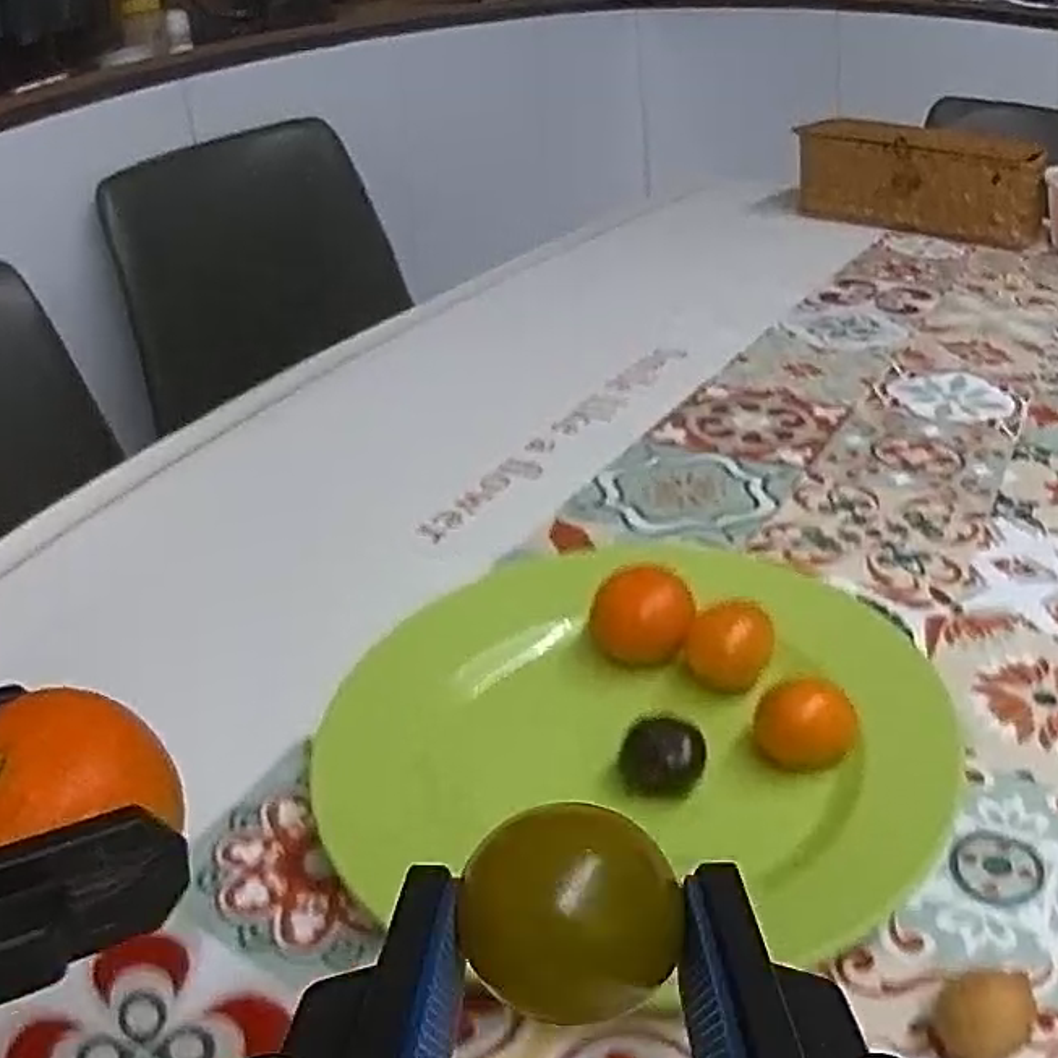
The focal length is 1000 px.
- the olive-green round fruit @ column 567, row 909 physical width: 1.0in
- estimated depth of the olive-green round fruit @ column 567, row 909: 4.2in
